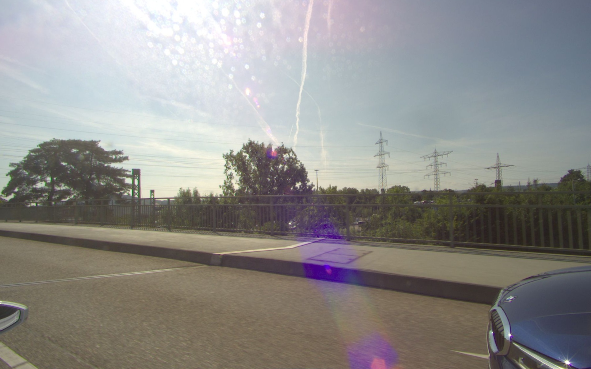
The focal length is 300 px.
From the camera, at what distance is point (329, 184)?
60821 mm

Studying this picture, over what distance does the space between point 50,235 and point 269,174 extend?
1636 inches

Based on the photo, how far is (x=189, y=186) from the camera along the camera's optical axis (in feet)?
122

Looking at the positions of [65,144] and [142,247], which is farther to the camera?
[65,144]

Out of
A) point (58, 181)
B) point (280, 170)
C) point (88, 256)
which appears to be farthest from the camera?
point (280, 170)

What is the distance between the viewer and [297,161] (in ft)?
191

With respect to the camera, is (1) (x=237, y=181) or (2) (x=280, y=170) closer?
(2) (x=280, y=170)

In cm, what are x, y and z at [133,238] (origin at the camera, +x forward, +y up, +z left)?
(900, -137, 485)

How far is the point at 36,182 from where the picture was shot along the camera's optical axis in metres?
29.8

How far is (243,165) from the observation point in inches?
2160

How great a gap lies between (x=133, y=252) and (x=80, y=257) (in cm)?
112

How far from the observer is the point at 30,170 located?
102 ft

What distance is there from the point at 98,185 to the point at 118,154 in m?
5.34

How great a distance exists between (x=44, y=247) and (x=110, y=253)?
9.58 feet

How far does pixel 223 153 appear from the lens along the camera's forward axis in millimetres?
57530

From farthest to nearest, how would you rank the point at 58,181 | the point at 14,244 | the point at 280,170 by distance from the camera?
1. the point at 280,170
2. the point at 58,181
3. the point at 14,244

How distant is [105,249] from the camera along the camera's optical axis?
844cm

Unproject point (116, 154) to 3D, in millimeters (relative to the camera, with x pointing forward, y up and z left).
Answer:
(37653, 4326, 22347)

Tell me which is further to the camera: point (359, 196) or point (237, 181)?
point (237, 181)

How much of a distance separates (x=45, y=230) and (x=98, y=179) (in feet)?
103

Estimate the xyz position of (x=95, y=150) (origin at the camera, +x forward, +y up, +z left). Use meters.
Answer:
(35.88, 4.53, 23.74)

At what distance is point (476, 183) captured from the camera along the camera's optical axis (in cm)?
2498

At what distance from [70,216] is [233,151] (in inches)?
1638
